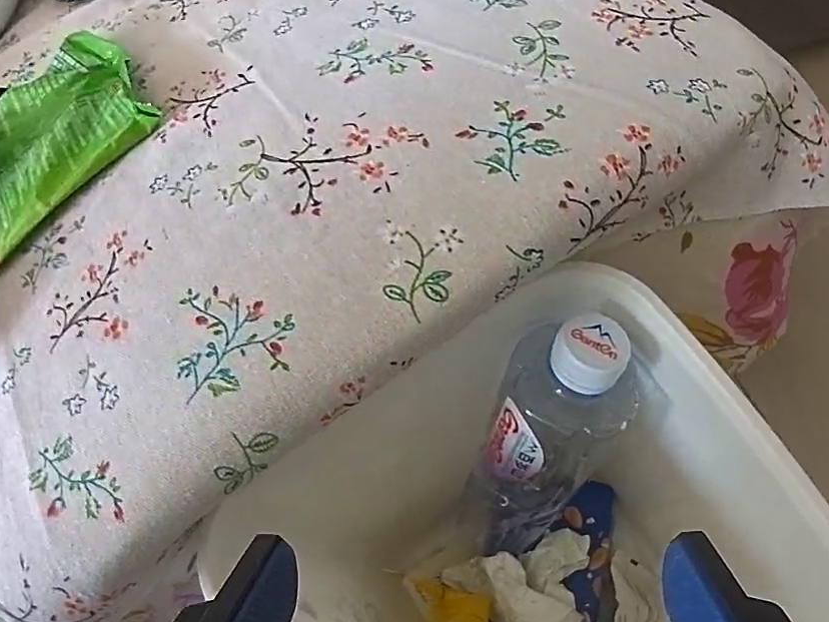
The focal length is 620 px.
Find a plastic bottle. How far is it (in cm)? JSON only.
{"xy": [569, 394], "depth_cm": 25.7}
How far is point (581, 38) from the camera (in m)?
0.239
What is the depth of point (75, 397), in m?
0.201
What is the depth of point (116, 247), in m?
0.224
